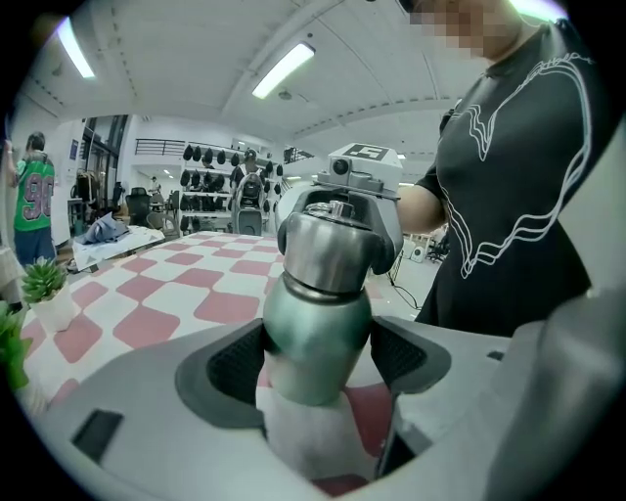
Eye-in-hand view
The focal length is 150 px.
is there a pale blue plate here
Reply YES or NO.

NO

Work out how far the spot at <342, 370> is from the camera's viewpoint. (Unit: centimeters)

9 centimeters

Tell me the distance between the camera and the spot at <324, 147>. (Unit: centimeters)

396 centimeters

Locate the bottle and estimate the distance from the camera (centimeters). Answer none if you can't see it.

<318, 328>, 8 centimeters

